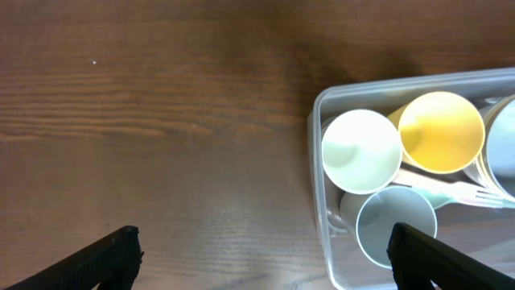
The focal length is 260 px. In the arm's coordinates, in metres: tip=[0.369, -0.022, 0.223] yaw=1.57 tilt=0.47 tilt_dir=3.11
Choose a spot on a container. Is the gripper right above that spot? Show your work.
Container: at (476, 229)
Going straight down, the gripper lands at: (255, 176)
Gap right in the picture ≈ 0.285 m
Gap up in the picture ≈ -0.066 m
Picture right, in the arm's axes = (cos(yaw), sin(yaw)) = (cos(1.57), sin(1.57)) = (0.001, 1.000)
Picture up, in the arm's axes = (-sin(yaw), cos(yaw)) = (-1.000, 0.001)
Move = gap right × picture right + gap up × picture up = 0.285 × (0.001, 1.000) + (-0.066) × (-1.000, 0.001) = (0.066, 0.285) m
Goal = tip + move = (0.369, -0.022) + (0.066, 0.285) = (0.435, 0.263) m
Length of the move = √(0.066² + 0.285²) = 0.293 m
Lined up (within 0.02 m)? 0.293 ≥ 0.02, so no
